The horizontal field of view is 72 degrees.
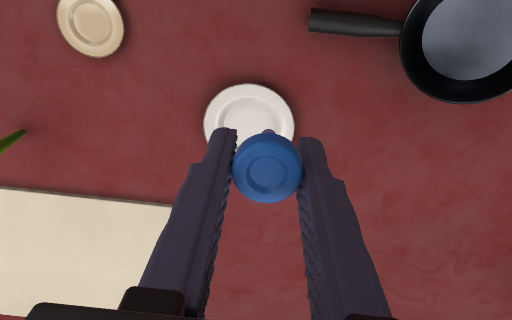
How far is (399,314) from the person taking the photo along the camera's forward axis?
530 mm

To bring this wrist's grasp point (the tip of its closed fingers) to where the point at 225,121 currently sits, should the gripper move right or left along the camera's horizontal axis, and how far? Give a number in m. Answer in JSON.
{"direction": "left", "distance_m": 0.038}

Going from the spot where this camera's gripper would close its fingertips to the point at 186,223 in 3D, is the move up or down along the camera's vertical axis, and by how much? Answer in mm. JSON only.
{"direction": "down", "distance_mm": 23}

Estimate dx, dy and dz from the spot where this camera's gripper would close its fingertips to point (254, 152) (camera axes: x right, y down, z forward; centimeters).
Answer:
(-0.5, 0.3, -4.1)

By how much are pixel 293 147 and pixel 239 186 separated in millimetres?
25

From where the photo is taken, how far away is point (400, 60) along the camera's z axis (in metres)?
0.328

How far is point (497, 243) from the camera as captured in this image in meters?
0.462

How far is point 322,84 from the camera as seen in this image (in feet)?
1.228

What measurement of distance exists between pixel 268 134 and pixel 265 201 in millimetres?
26

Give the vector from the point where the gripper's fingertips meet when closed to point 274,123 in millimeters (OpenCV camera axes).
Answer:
(16, -35, 223)

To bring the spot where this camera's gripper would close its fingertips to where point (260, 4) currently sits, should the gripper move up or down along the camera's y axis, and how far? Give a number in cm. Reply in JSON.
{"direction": "up", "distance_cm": 14.4}

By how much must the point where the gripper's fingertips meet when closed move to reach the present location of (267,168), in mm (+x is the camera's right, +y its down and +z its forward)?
(0, 9, -36)

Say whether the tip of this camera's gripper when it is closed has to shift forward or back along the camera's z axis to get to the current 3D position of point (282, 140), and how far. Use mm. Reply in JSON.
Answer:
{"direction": "back", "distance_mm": 39}

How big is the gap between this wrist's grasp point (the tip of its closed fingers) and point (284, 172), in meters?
0.038

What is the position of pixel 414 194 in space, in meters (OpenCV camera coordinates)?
(0.193, 0.042, 0.432)

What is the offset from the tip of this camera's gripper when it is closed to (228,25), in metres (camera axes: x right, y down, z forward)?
(-0.032, -0.128, 0.183)

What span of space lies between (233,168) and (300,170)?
0.97 inches

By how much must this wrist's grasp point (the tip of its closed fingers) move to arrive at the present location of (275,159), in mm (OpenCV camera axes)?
(2, 5, -39)

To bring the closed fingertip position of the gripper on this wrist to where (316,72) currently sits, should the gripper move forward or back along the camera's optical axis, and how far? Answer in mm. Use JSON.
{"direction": "forward", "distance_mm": 201}

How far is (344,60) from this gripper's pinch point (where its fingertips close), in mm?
233
